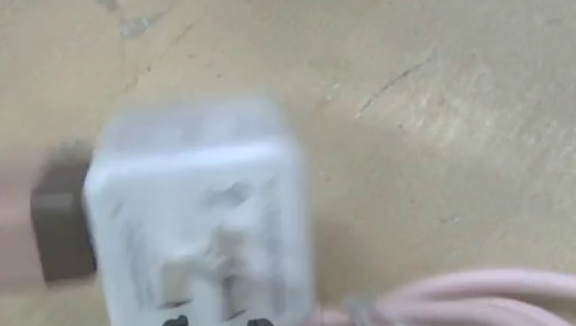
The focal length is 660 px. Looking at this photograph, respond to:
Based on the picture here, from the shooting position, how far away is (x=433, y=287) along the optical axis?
0.682 ft

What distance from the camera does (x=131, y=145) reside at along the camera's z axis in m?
0.172

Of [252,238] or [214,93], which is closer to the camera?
[252,238]

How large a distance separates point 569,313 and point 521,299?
0.013 m

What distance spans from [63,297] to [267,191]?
159mm

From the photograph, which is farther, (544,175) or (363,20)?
(363,20)

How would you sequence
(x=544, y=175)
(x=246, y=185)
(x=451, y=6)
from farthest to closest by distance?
(x=451, y=6), (x=544, y=175), (x=246, y=185)

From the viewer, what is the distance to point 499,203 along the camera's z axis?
219 millimetres

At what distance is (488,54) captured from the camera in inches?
9.53

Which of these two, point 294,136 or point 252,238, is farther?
point 294,136

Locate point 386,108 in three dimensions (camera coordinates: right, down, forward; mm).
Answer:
(36, -20, 251)

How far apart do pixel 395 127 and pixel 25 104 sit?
0.209m

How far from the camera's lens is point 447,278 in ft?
0.681

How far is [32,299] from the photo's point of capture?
0.290 meters

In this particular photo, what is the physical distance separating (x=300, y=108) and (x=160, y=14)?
0.104 meters

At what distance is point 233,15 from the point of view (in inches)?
12.03

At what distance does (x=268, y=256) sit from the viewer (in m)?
0.171

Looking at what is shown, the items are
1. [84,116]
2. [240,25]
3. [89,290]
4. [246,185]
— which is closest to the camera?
[246,185]

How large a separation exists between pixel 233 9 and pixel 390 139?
0.107m

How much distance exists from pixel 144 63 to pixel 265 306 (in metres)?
0.178

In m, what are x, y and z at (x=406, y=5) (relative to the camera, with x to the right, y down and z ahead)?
(0.045, -0.061, 0.266)

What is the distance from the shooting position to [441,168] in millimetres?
232

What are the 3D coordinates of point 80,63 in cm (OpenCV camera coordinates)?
(-10.9, -5.2, 34.1)
